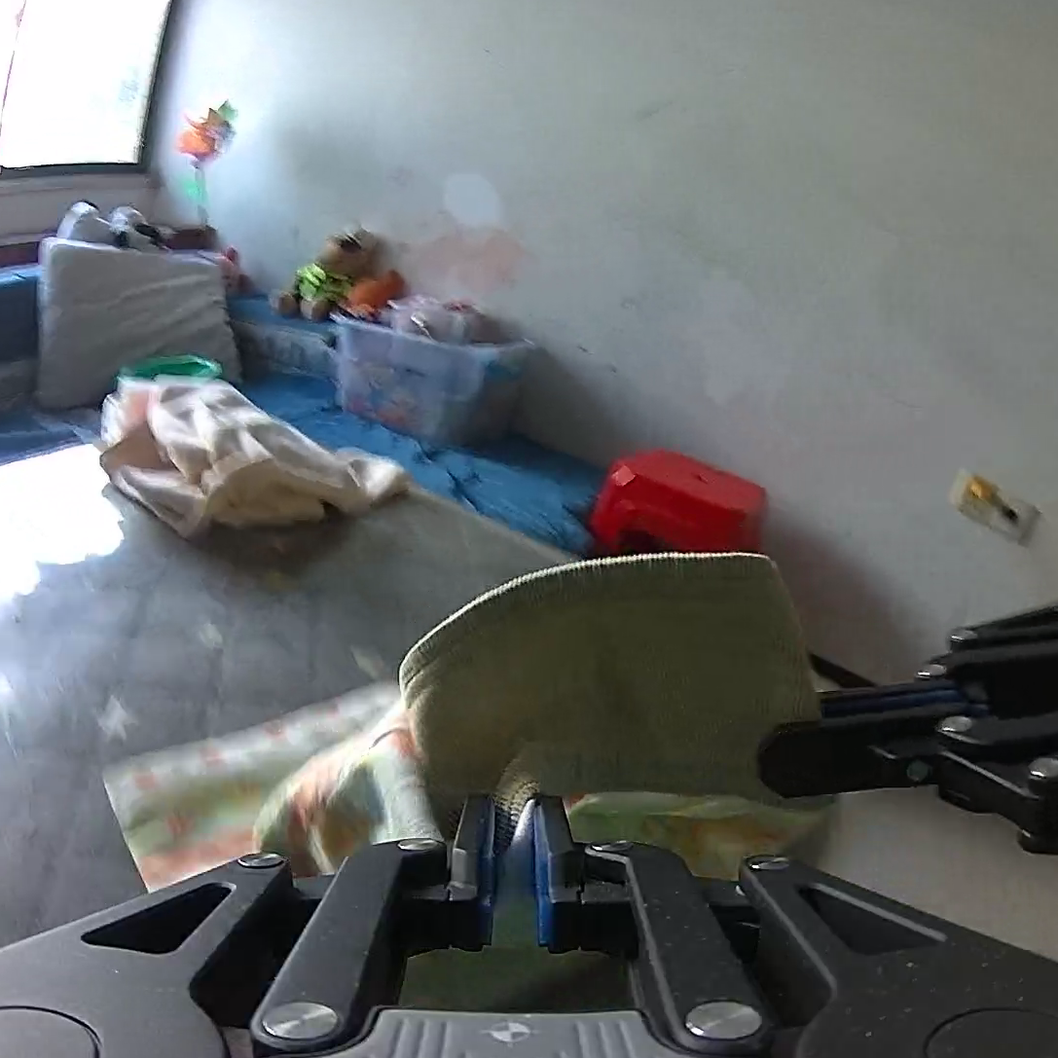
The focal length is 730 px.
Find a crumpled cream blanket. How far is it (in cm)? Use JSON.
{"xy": [237, 460], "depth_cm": 45.8}
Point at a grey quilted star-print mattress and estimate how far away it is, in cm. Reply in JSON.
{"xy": [53, 636], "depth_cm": 35.1}
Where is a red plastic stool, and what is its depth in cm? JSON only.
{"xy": [680, 499], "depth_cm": 131.3}
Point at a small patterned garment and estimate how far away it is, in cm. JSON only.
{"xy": [237, 782], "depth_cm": 29.2}
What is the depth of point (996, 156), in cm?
96.7
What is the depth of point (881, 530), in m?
1.403
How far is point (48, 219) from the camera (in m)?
1.867
